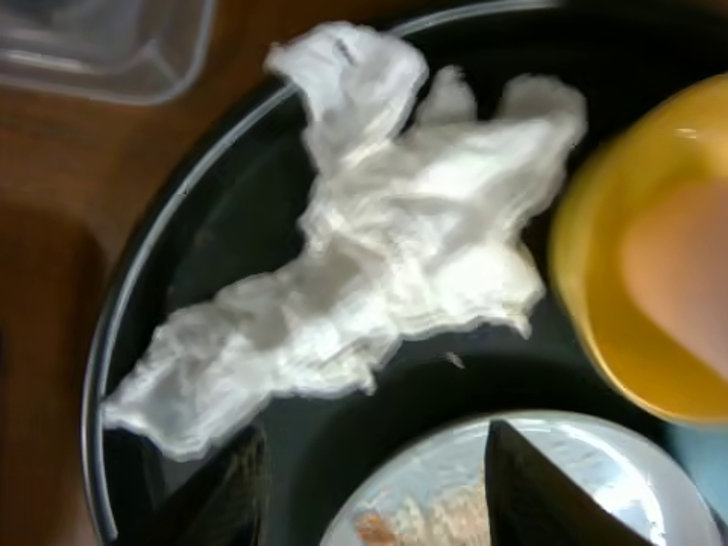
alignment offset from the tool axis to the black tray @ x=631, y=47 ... Right: 0.098 m, up: 0.068 m.
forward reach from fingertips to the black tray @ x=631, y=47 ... 0.140 m.
